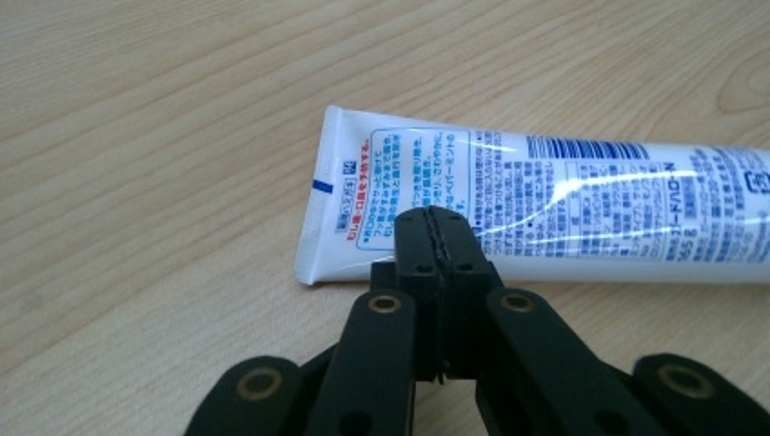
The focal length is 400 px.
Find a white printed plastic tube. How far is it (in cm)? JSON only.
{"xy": [583, 209], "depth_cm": 11.4}
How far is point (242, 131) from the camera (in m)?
0.14
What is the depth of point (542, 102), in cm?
15.3
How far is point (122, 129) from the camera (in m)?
0.14
